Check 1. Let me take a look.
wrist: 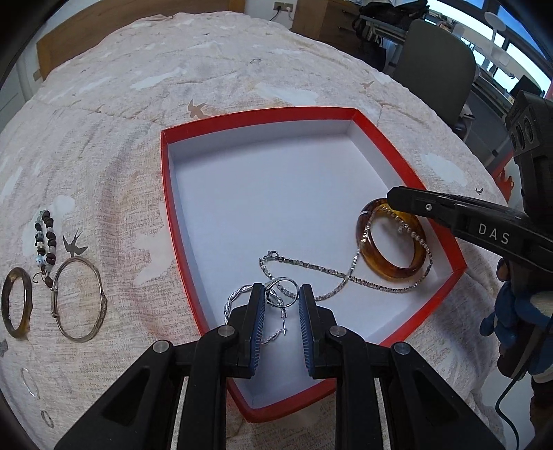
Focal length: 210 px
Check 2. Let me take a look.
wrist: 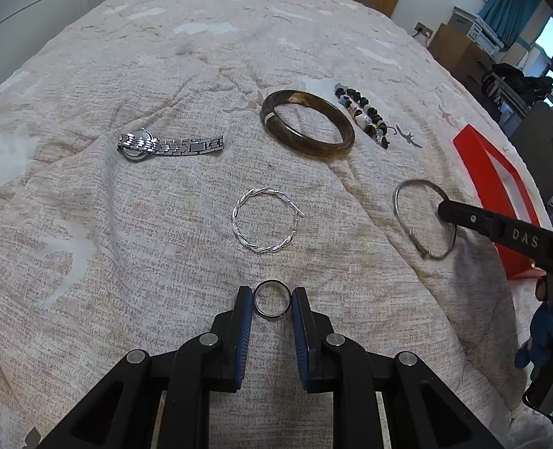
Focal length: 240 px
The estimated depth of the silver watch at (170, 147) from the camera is 5.5 inches.
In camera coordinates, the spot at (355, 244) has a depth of 5.6 inches.
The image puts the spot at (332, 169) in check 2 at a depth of 6.3 inches.
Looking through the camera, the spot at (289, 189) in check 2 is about 5.7 inches away.
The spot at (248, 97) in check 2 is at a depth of 6.9 inches.
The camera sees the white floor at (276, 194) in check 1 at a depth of 6.8 inches.
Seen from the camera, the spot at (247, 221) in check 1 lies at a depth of 6.2 inches.
